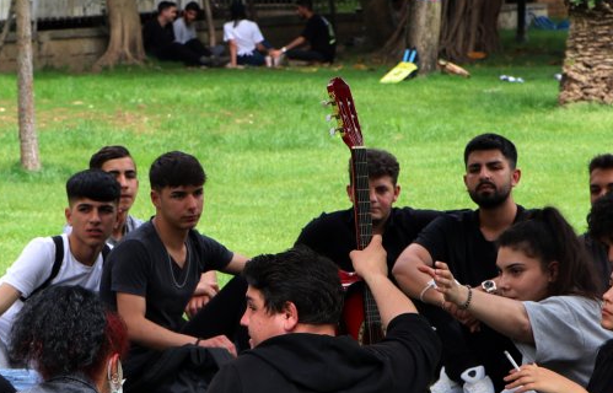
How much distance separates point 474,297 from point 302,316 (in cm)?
110

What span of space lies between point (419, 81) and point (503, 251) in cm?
1671

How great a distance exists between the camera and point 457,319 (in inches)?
260

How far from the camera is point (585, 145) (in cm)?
1633

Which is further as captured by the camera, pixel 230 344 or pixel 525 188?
pixel 525 188

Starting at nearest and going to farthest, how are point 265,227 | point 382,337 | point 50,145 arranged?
point 382,337, point 265,227, point 50,145

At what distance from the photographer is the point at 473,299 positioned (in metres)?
5.65

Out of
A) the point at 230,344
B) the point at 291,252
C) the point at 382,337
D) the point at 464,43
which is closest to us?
the point at 291,252

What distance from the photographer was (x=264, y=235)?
37.9 ft

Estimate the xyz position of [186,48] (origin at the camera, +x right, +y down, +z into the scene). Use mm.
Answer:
(-1961, -2408, 26746)

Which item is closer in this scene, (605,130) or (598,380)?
(598,380)

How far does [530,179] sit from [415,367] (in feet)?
30.7

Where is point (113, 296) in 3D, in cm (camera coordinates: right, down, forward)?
(-86, 45, 729)

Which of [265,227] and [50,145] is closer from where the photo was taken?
[265,227]

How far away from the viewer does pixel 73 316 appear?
4.52 metres

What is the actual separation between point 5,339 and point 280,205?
6.07 metres

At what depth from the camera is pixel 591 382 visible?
5.45 m

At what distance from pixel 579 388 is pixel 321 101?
15365mm

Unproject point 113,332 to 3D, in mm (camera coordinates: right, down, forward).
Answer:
(-552, 388, 4674)

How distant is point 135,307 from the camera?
23.5 feet

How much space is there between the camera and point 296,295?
15.4 ft

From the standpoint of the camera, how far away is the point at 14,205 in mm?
13086

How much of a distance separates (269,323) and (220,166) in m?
10.7
